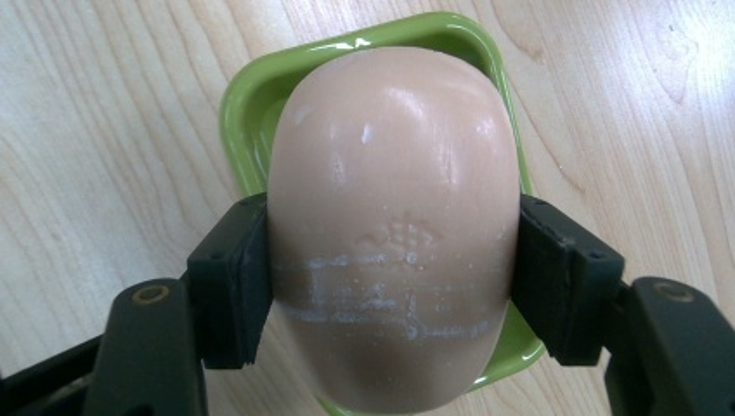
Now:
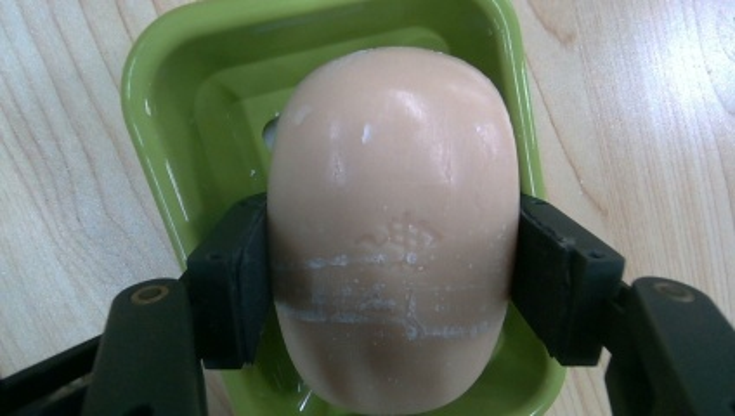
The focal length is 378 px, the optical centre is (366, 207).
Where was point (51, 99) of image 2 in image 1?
[142, 135]
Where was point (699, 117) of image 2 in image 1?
[651, 107]
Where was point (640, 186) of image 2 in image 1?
[609, 167]
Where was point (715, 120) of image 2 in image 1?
[664, 108]
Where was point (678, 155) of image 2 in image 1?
[638, 139]
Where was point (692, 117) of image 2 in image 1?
[645, 107]
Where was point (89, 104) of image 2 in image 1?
[170, 136]
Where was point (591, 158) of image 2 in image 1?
[567, 147]
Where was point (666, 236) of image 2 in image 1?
[636, 207]
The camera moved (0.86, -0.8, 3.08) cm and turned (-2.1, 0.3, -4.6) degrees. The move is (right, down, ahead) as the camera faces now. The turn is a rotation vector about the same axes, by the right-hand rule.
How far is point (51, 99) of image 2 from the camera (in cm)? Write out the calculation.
In image 1: (142, 135)
Lens distortion: small
Without the rotation = (142, 135) rotated by (2.1, -0.3, 4.6) degrees = (145, 102)
Disparity in x = 145 - 51 = 94 px
Pixels from centre = 145 - 366 = -221 px
Depth = (focal length × move right - pixels from centre × move ahead) / disparity = (378 × 0.86 - (-221) × 3.08) / 94 = (325.08 - (-680.68)) / 94 = 1005.76 / 94 = 10.7 cm
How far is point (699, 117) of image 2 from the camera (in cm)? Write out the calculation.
In image 1: (651, 107)
Lens distortion: small
Without the rotation = (651, 107) rotated by (2.1, -0.3, 4.6) degrees = (658, 116)
Disparity in x = 658 - 699 = -41 px
Pixels from centre = 658 - 366 = 292 px
Depth = (focal length × move right - pixels from centre × move ahead) / disparity = (378 × 0.86 - 292 × 3.08) / (-41) = (325.08 - 899.36) / (-41) = -574.28 / (-41) = 14.0 cm
